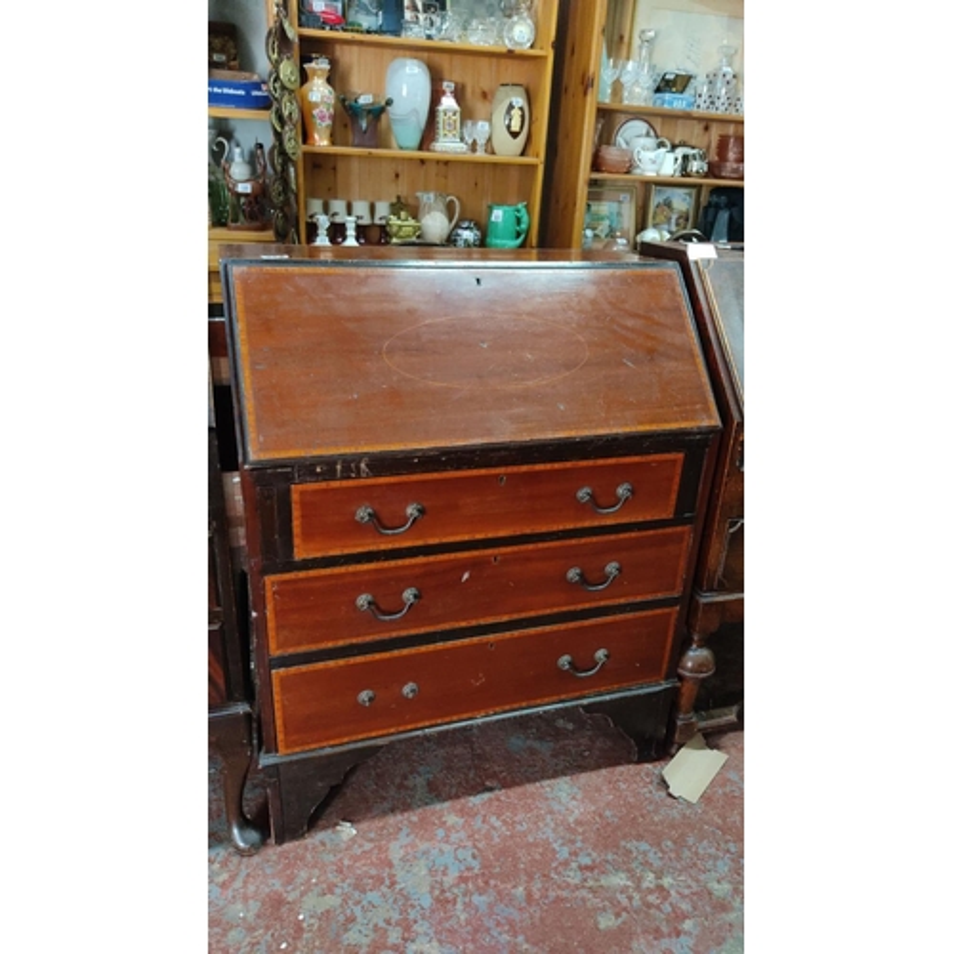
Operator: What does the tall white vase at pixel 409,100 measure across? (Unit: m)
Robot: Roughly 0.10 m.
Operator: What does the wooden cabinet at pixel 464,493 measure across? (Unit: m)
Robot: Roughly 0.81 m.
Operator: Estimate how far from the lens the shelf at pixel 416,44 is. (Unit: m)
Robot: Roughly 2.62 m.
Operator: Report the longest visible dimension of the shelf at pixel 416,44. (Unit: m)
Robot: Roughly 0.63 m.
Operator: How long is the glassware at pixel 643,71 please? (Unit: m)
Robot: Roughly 0.21 m.
